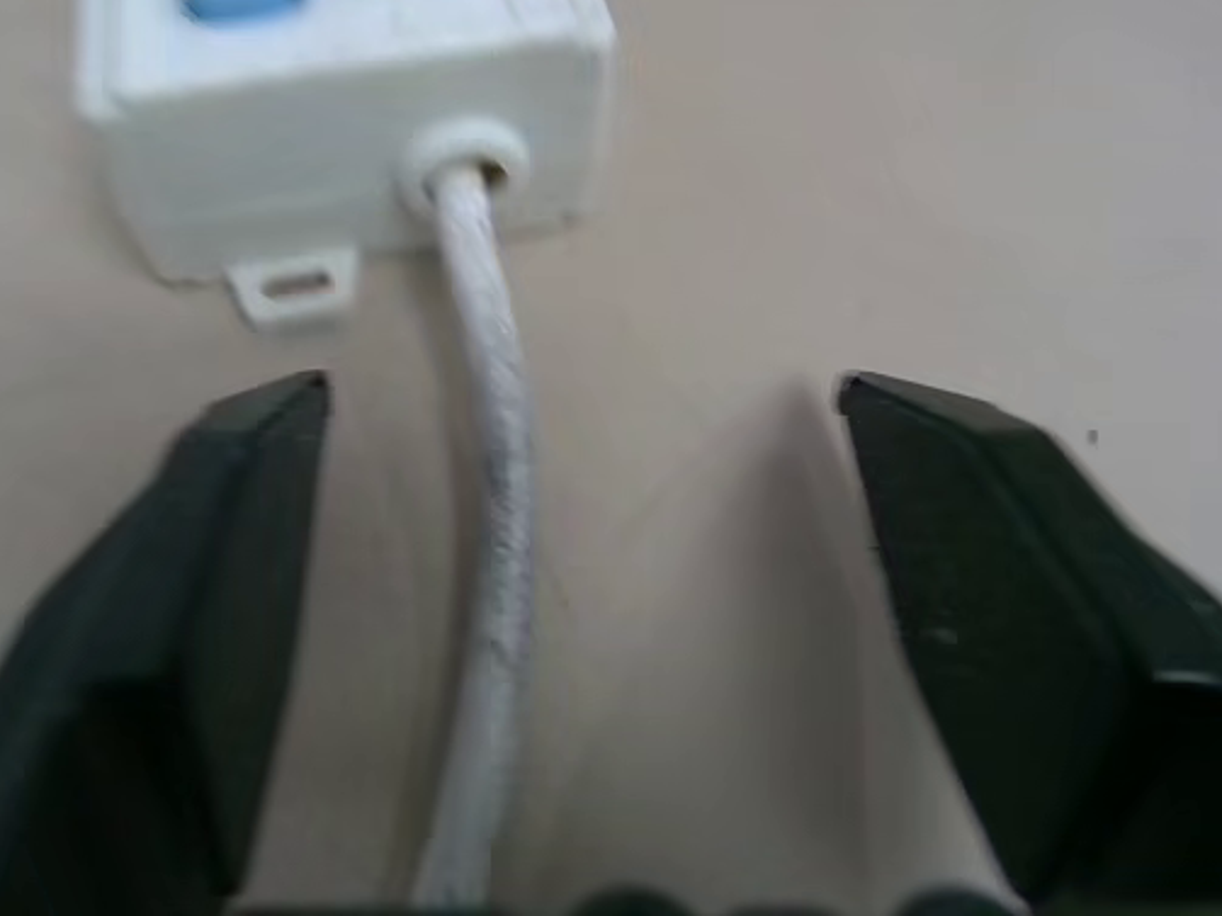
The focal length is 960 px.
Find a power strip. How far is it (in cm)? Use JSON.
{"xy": [341, 3], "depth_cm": 10.7}
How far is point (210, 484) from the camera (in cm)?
7.2
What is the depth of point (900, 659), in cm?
10.0
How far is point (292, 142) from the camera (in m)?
0.108
